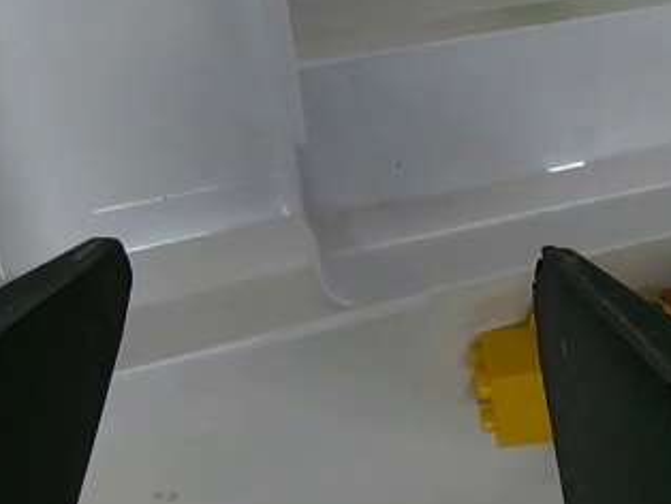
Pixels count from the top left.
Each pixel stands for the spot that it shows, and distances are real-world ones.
Measured point to point, the spot at pixel (278, 492) and the spot at pixel (357, 184) are 132 mm apart.
The z-distance from the camera to the spot at pixel (516, 398) is 318 mm.
Measured in 3D, the distance from the spot at pixel (428, 148) to the spot at pixel (161, 376) is 126 mm.
Taking the spot at pixel (428, 148) as the reference, the spot at pixel (278, 492) is farther away by 51 mm.
The real-world distance between the spot at pixel (231, 112) and the spot at pixel (516, 398) is approximately 149 mm.
